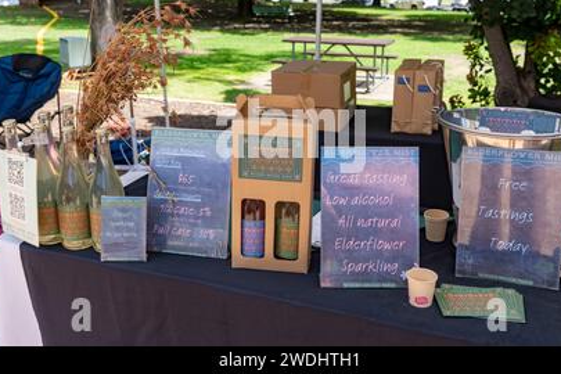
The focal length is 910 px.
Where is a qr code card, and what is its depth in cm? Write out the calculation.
Pixel: (18, 196)
Edge pixels: (11, 151), (27, 241)
Size in pixels = √((27 - 11)² + (241 - 151)²) = 91 px
True size ≈ 22.2 cm
Distance = focal length × true size / size in pixels = 910 × 22.2 / 91 = 222.0 cm
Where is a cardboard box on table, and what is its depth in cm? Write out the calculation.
Pixel: (273, 184)
Edge pixels: (273, 96), (273, 270)
Size in pixels = 270 - 96 = 174 px
True size ≈ 39.4 cm
Distance = focal length × true size / size in pixels = 910 × 39.4 / 174 = 206.1 cm
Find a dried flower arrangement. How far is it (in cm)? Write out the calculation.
Pixel: (129, 67)
Edge pixels: (76, 133), (182, 3)
Size in pixels = √((182 - 76)² + (133 - 3)²) = 168 px
True size ≈ 42.9 cm
Distance = focal length × true size / size in pixels = 910 × 42.9 / 168 = 232.4 cm
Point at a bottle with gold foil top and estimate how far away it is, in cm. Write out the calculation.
Pixel: (46, 187)
Edge pixels: (40, 122), (50, 244)
Size in pixels = √((50 - 40)² + (244 - 122)²) = 122 px
True size ≈ 29.8 cm
Distance = focal length × true size / size in pixels = 910 × 29.8 / 122 = 222.3 cm
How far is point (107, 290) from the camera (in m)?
2.195
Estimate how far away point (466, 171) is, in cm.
206.1
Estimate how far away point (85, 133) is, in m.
2.281
